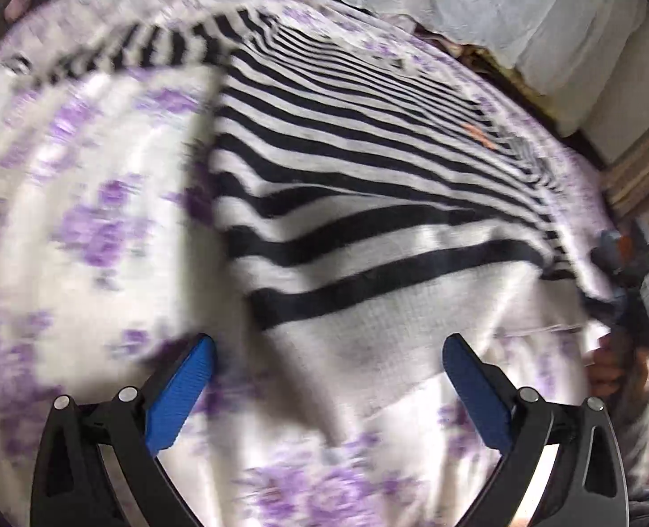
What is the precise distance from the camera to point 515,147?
39.1cm

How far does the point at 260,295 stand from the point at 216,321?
0.03 meters

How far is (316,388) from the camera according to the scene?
99 mm

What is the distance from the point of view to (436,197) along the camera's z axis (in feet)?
0.65

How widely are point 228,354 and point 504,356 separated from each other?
0.596 ft

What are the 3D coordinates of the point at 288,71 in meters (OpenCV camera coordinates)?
(-0.035, -0.185, 0.217)

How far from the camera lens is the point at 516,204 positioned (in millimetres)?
251

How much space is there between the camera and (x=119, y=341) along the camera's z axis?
90mm

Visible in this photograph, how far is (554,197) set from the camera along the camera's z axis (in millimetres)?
375

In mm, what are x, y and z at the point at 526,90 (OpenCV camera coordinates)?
(625, -538, 549)

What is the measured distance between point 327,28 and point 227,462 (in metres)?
0.55

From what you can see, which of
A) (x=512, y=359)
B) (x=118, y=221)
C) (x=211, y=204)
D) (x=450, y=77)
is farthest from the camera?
(x=450, y=77)

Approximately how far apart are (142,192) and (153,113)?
0.07 meters

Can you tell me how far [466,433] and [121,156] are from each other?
26.4 centimetres

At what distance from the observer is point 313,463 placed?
10.4 cm

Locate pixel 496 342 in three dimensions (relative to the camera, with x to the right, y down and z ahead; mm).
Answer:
(121, 56, 162)

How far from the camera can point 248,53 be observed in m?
0.20

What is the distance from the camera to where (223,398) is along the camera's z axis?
10.2cm

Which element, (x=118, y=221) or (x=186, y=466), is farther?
(x=118, y=221)

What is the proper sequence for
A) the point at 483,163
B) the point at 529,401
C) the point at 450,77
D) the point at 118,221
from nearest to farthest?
the point at 529,401 < the point at 118,221 < the point at 483,163 < the point at 450,77

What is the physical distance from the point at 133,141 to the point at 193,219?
0.07 m

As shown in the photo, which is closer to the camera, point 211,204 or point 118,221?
point 118,221
